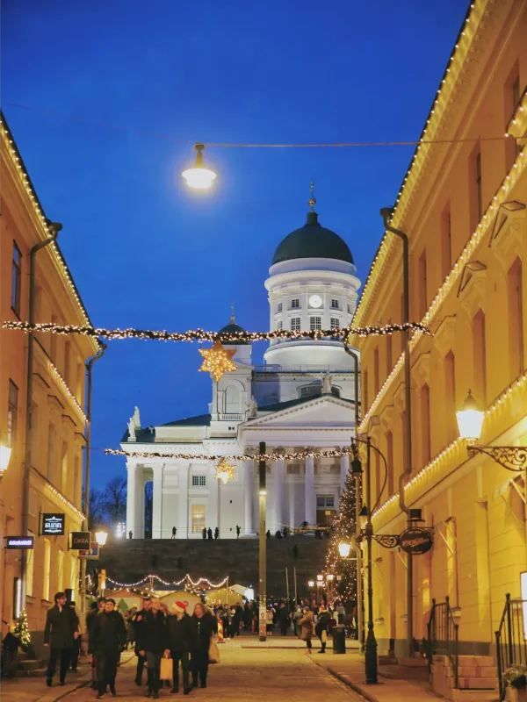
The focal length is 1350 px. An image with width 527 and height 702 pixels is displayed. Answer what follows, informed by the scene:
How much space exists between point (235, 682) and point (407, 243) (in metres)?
11.8

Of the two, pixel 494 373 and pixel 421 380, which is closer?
pixel 494 373

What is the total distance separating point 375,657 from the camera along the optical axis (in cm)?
2567

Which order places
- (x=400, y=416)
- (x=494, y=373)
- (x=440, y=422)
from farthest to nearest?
(x=400, y=416)
(x=440, y=422)
(x=494, y=373)

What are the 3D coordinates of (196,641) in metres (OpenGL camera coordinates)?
(-1.20, -5.20, -24.14)

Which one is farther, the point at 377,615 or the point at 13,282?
the point at 377,615

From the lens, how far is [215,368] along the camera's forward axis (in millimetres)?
32719

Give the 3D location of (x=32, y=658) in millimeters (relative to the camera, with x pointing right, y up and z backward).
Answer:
(-4975, -6617, -28984)

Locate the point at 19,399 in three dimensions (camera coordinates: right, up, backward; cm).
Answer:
(-572, -114, -3162)

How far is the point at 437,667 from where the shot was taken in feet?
73.2

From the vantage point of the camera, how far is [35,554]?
34.4 metres

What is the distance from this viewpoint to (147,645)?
74.2ft

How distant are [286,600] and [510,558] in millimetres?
53259

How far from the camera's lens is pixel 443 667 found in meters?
21.7

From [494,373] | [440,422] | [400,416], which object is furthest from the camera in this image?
[400,416]

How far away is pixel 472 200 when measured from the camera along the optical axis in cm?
2467

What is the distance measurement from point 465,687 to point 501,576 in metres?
2.02

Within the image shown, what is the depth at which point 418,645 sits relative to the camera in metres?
30.7

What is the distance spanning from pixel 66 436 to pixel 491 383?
22.1 m

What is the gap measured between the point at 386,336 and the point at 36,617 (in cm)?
1263

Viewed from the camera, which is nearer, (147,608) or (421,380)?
(147,608)

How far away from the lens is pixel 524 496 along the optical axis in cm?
1969

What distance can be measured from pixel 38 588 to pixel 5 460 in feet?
53.6
